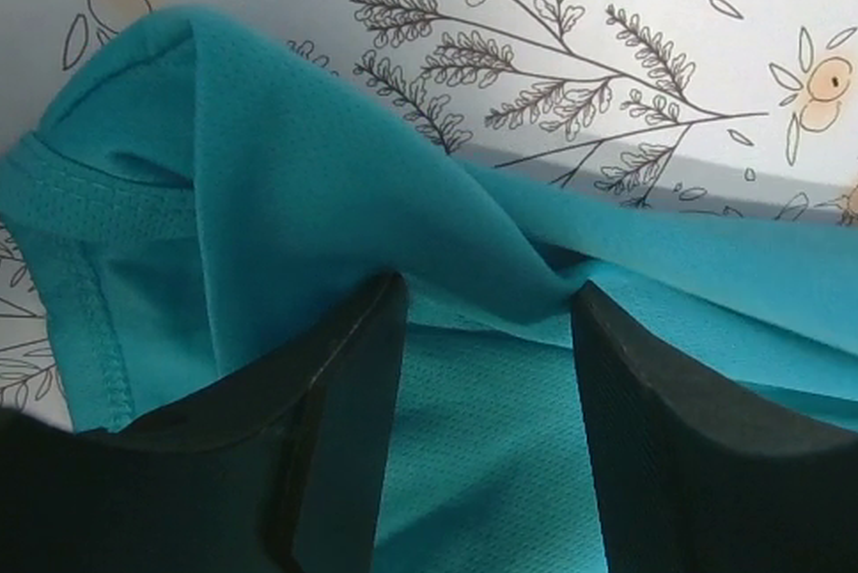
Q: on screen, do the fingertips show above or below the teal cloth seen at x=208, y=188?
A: The fingertips appear below the teal cloth seen at x=208, y=188 in the image.
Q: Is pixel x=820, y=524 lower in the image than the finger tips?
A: Yes.
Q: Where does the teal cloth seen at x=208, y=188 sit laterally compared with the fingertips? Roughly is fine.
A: Looks like 0.04 meters left.
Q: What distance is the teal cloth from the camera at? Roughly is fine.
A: The camera is 0.11 meters from the teal cloth.
